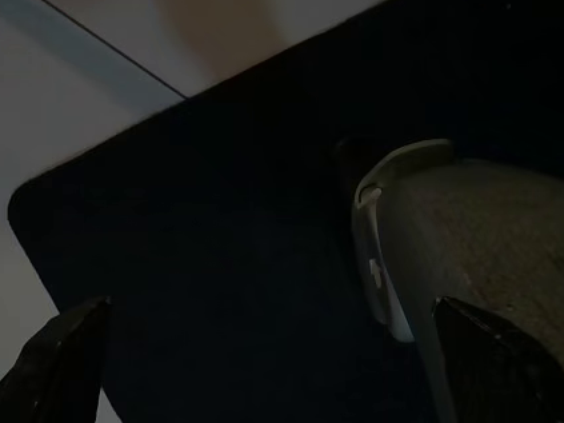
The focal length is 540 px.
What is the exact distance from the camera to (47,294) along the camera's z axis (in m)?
0.64

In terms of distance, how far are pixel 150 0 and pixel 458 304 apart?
0.55 metres

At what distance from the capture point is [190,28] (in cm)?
57.4

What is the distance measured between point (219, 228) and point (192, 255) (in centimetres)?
4.6

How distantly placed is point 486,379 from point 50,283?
634mm

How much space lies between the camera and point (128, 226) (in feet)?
2.03

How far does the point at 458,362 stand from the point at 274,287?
535mm

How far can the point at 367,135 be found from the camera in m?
0.60

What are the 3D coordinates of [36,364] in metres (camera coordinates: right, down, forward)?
(-0.037, 0.023, 0.077)

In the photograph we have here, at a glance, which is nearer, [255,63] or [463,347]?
[463,347]

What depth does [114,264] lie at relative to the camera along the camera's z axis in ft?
2.06

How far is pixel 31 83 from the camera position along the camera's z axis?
1.922ft

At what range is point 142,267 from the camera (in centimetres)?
63.1

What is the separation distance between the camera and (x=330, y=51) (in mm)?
588

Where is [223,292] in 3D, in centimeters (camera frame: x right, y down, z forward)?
(-7.1, 9.8, 63.6)

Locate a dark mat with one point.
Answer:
(247,331)
